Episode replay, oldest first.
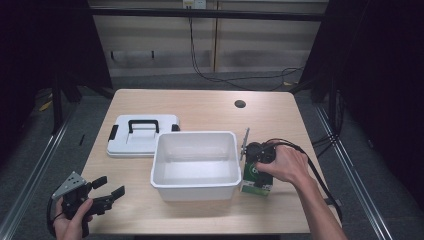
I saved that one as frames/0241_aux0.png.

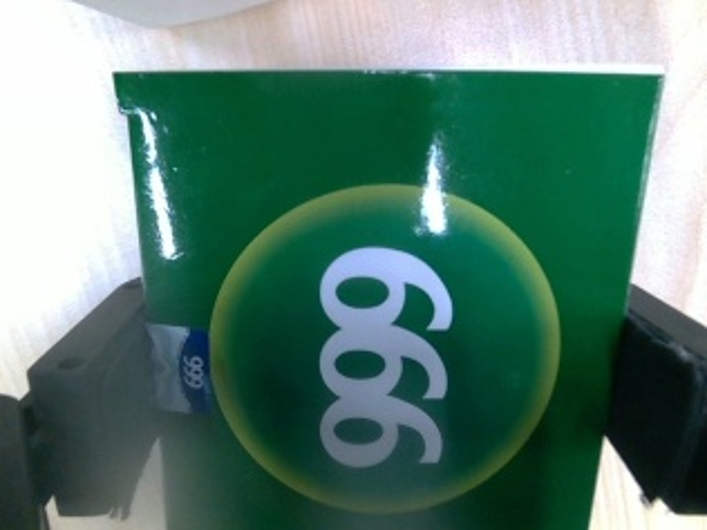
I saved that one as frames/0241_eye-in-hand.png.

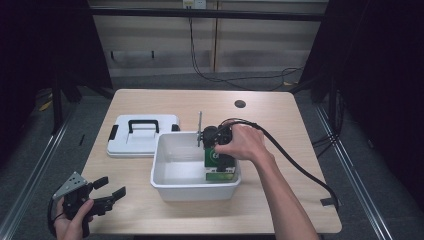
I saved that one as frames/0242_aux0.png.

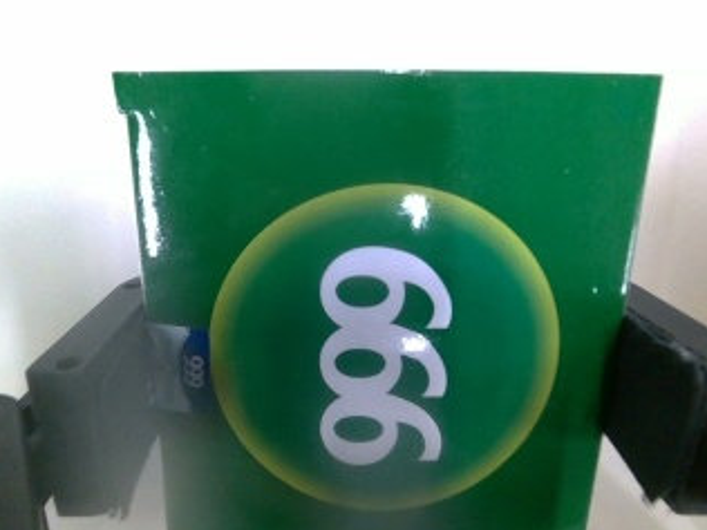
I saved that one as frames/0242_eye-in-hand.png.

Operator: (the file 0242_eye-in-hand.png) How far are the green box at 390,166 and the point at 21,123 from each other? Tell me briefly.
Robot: They're about 7.2 inches apart.
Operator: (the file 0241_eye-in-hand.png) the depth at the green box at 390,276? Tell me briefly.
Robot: It's roughly 2.9 inches from the lens.
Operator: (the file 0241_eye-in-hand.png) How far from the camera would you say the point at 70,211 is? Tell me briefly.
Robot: It's about 6.1 inches away.
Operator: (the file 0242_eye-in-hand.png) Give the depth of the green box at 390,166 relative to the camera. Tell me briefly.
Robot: Around 2.8 inches.
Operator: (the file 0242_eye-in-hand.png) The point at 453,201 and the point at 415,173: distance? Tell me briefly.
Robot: Around 0.3 inches, point to point.
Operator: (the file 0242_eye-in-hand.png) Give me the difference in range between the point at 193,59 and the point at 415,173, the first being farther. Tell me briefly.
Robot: Depth difference is 4.2 inches.
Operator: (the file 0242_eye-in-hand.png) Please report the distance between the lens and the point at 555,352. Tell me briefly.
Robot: I'd say 3.1 inches.
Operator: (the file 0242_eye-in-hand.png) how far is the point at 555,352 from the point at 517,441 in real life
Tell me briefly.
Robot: Looks like 0.6 inches.
